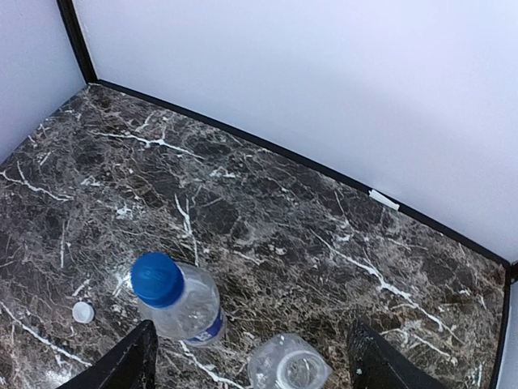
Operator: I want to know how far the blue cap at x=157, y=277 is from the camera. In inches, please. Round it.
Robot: 6 inches
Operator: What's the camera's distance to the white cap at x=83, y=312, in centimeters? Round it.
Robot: 33 centimeters
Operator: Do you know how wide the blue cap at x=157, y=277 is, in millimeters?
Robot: 33 millimeters
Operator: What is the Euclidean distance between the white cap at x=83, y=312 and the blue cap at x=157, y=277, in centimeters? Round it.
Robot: 29 centimeters
